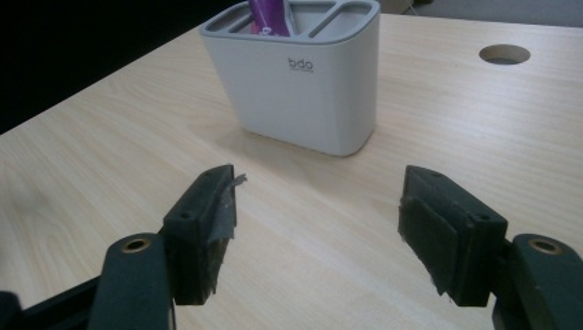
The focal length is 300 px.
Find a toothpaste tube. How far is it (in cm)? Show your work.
Position in the image: (274, 25)
Edges: (253, 18), (285, 18)
Apparent size = 285 − 253 = 32 px
True size ≈ 2.8 cm
Depth = focal length × true size ÷ apparent size = 300 × 2.8 ÷ 32 = 26.2 cm
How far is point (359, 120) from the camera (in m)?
0.254
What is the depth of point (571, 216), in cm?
20.0
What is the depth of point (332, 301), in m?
0.192
